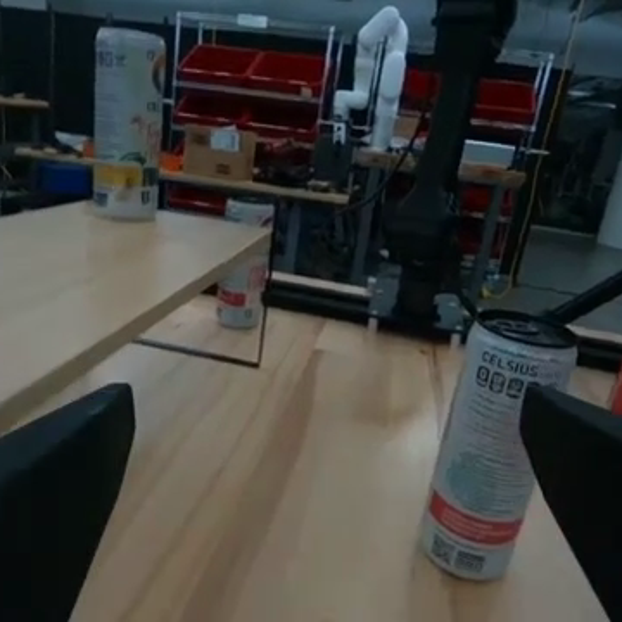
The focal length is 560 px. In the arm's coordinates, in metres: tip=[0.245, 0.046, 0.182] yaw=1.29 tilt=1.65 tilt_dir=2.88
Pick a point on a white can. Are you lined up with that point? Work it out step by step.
White can: pixel (128, 49)
Spot straight below the gripper: below the image
Offset right in the image: about -0.154 m
Offset up in the image: about 0.385 m
Image right, in the arm's axes = (cos(yaw), sin(yaw)) = (cos(1.29), sin(1.29)) = (0.277, 0.961)
Image up, in the arm's axes = (-sin(yaw), cos(yaw)) = (-0.961, 0.277)
Move = offset right * image right + offset up * image up = -0.154 * (0.277, 0.961) + 0.385 * (-0.961, 0.277) = (-0.413, -0.041) m
New position = tip + move = (0.245, 0.046) + (-0.413, -0.041) = (-0.168, 0.005) m
Distance to move = sqrt((-0.413)^2 + (-0.041)^2) = 0.415 m
Lined up (within 0.02 m)? 0.415 >= 0.02, so no
